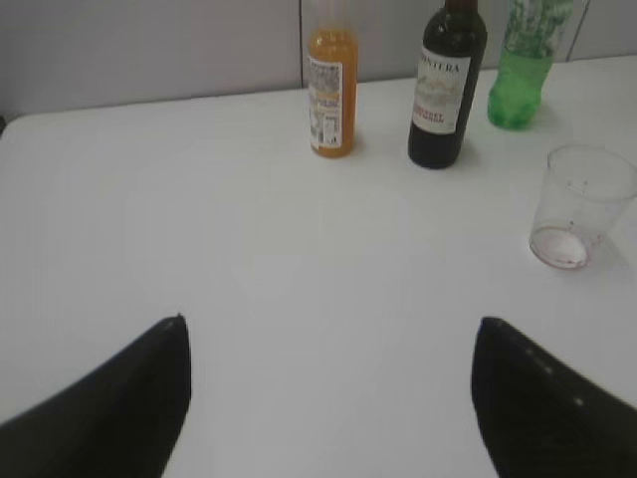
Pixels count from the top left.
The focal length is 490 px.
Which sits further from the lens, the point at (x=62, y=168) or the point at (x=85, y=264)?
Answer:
point at (x=62, y=168)
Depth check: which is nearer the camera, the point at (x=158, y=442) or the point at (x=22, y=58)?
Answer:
point at (x=158, y=442)
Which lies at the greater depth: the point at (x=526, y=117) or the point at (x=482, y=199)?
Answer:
point at (x=526, y=117)
